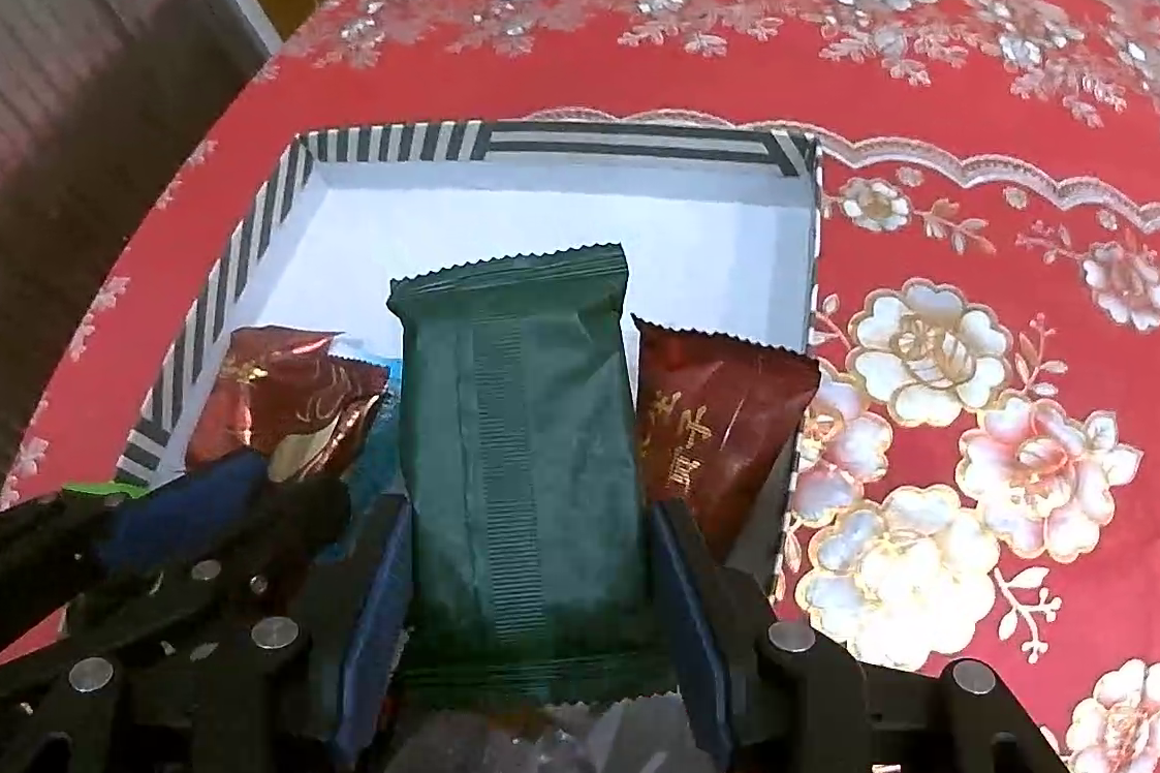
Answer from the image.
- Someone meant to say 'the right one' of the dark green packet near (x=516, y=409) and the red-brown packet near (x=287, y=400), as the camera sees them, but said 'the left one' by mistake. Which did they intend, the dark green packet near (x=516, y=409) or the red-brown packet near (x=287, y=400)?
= the dark green packet
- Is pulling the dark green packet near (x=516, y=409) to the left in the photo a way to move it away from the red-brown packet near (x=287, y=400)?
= no
